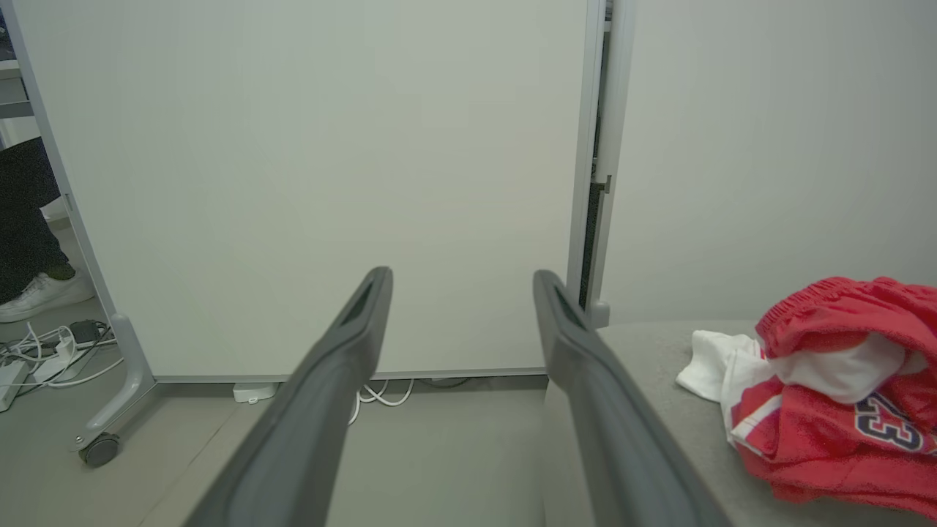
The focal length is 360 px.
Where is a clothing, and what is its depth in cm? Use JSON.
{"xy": [842, 410], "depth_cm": 20.8}
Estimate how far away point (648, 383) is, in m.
0.358
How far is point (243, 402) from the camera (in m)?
0.839
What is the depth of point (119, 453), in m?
0.702
